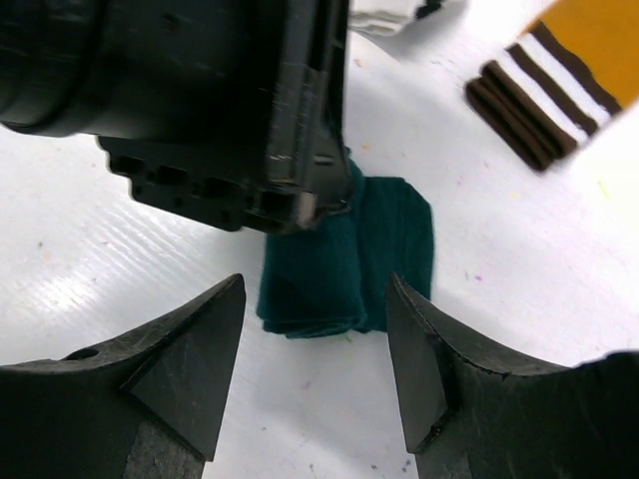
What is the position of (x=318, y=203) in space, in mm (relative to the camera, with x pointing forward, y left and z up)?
(157, 4, 14)

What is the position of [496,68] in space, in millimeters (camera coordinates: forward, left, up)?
(230, -100, 100)

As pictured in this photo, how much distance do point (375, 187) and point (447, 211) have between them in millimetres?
45

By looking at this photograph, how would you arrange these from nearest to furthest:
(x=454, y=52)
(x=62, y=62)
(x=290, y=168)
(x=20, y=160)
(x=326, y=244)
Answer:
(x=62, y=62) < (x=290, y=168) < (x=326, y=244) < (x=20, y=160) < (x=454, y=52)

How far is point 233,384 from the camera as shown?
7.76 inches

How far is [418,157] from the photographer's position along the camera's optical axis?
0.228 m

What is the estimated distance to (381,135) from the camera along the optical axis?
23.0 centimetres

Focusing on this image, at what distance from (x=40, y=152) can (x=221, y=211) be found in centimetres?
17.2

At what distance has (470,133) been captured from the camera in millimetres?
233

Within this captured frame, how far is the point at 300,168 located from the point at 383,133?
0.136 metres

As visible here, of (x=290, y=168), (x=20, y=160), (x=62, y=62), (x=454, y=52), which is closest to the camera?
(x=62, y=62)

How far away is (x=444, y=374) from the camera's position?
74 millimetres

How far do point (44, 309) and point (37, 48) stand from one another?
185 mm

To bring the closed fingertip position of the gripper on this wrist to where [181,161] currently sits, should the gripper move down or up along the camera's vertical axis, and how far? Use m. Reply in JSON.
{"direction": "up", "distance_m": 0.041}

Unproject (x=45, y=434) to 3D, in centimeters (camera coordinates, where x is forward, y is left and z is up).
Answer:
(5.0, 3.6, -2.5)

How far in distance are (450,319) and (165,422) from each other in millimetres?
70

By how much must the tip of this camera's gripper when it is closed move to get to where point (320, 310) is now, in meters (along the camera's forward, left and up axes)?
(0.035, -0.002, -0.016)

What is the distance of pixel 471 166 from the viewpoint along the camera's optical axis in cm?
22.8

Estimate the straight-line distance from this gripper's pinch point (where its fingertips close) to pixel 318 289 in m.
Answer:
0.036

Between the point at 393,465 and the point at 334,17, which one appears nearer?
the point at 334,17

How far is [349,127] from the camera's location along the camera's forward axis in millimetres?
230

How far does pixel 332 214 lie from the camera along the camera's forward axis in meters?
0.189

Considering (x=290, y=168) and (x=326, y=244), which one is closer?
(x=290, y=168)

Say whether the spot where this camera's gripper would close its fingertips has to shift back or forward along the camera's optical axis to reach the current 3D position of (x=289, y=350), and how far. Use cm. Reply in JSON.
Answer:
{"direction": "forward", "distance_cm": 5.3}

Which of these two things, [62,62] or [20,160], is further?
[20,160]

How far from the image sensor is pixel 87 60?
0.068 meters

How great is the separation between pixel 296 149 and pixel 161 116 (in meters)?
0.034
